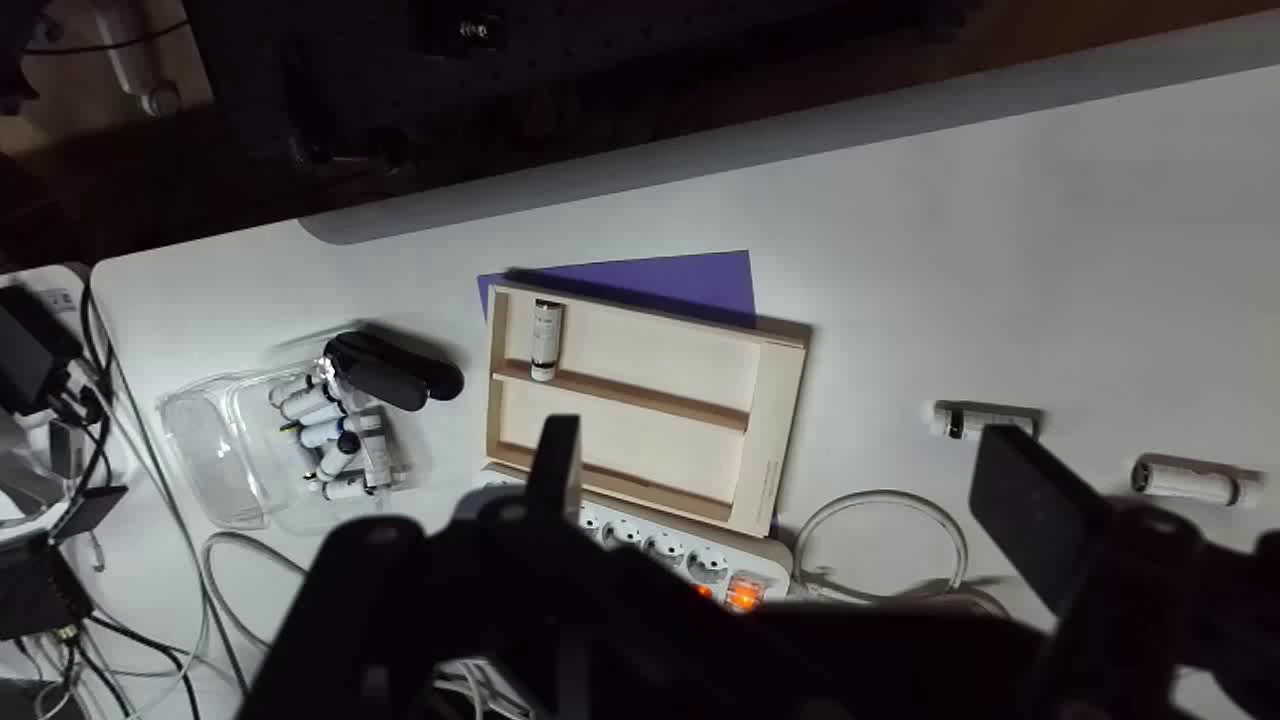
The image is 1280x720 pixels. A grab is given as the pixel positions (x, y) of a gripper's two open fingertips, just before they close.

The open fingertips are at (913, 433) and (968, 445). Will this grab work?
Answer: No

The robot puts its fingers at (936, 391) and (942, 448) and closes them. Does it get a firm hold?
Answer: Yes

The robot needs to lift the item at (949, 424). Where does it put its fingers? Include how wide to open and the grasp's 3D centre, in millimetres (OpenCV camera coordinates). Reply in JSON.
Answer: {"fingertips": [[915, 417], [975, 419]], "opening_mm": 46, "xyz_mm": [248, 45, 606]}

